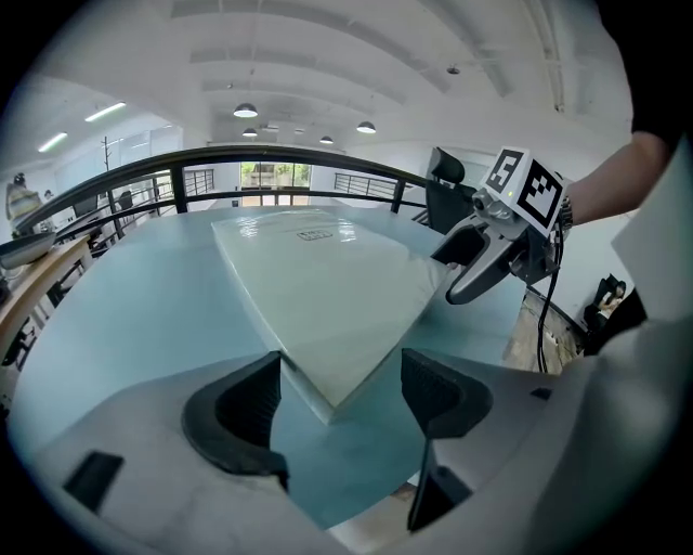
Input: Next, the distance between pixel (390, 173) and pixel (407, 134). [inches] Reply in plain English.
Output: The distance is about 189.0 inches.
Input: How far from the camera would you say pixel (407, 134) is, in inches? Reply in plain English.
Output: Close to 153.6 inches.
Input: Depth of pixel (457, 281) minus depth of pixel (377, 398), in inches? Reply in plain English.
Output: Depth difference is 1.6 inches.
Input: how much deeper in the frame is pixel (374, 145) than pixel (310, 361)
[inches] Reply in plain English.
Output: Looks like 197.0 inches.
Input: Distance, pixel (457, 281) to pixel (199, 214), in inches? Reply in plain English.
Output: approx 30.9 inches
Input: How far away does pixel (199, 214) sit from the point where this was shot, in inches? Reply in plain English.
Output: About 19.2 inches from the camera.
